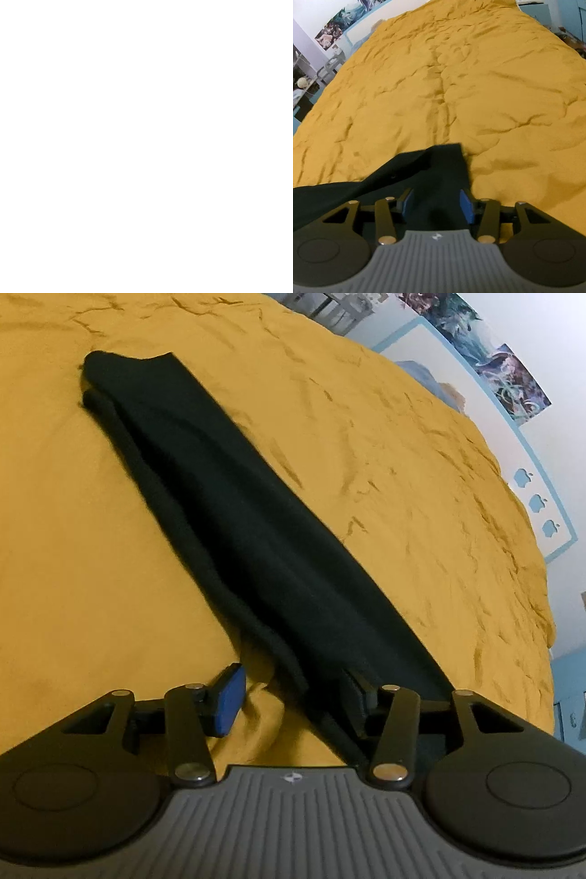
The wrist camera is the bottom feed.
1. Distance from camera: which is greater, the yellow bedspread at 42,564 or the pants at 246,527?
The pants.
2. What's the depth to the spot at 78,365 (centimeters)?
17.4 cm.
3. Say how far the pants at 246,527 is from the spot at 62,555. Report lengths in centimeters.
10.1 cm.
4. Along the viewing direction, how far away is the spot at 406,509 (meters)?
0.496 m.
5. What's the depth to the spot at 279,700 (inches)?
6.5 in.
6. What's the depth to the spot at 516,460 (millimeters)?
1524 mm.
